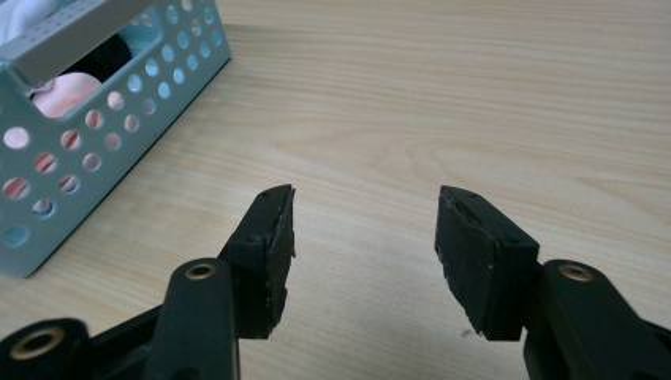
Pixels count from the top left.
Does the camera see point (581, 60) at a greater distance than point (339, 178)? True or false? True.
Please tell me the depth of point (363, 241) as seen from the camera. 15.8 cm.
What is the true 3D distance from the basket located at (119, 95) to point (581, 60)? 28.0 cm.
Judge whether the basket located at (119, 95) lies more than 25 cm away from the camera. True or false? False.
